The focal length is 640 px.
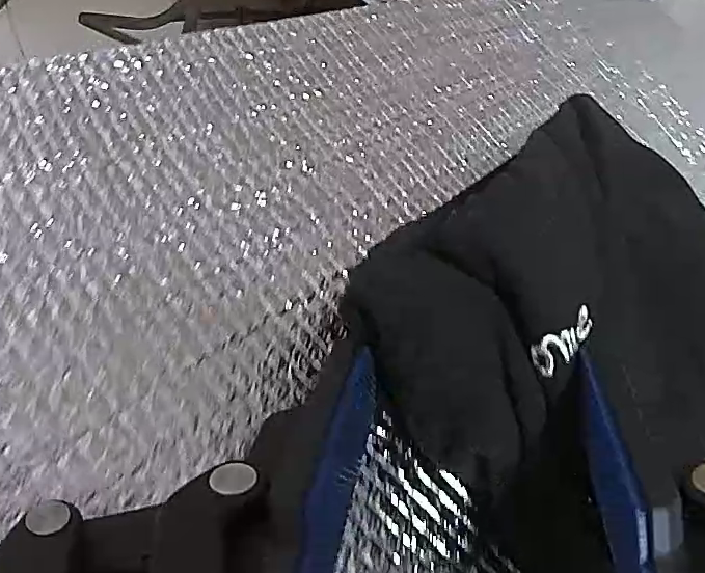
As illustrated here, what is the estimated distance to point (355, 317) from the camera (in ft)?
0.428

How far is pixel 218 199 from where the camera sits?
5.32 inches

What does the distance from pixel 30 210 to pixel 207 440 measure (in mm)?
52

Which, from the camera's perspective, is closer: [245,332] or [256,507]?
[256,507]

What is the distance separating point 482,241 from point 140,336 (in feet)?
0.242

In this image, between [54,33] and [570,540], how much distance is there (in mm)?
1089

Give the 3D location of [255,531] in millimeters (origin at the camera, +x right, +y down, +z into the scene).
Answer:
(-13, 31, 77)

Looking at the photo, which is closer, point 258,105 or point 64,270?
point 64,270

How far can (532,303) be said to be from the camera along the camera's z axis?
130mm

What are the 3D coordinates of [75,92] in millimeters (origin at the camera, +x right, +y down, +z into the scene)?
(-62, -39, 125)

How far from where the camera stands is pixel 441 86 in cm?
21.2

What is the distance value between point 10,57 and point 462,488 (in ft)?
3.338

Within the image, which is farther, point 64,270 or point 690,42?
point 690,42

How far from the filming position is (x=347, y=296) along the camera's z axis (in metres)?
0.133

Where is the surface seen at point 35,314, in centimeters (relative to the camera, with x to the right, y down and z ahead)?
(-5.5, 0.6, 10.1)

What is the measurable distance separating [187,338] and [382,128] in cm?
9.4

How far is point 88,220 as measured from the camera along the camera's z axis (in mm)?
115

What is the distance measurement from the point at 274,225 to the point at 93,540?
83 mm

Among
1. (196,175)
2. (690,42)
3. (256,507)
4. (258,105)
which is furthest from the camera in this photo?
(690,42)

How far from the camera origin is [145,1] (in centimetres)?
109.1

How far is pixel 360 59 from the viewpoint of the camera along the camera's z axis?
192 millimetres

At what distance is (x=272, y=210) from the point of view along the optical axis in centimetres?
14.3

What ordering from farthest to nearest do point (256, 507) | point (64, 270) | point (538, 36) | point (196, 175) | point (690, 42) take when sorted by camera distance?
point (690, 42) > point (538, 36) > point (196, 175) > point (64, 270) > point (256, 507)
